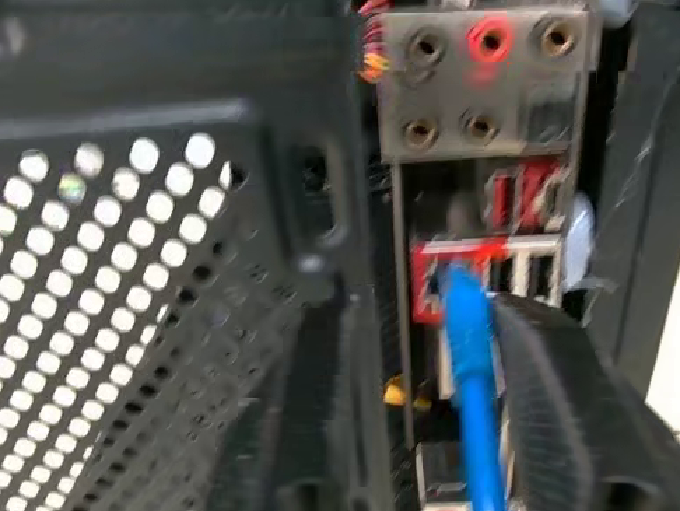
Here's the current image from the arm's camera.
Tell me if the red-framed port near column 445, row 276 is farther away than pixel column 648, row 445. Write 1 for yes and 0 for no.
1
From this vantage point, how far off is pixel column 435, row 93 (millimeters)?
102 millimeters
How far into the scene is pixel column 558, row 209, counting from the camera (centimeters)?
11.2 centimeters
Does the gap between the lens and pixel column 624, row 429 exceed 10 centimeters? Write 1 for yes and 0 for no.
0
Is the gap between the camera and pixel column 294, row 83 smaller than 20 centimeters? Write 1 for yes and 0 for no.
1
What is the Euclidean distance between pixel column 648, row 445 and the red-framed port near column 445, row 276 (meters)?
0.061 meters
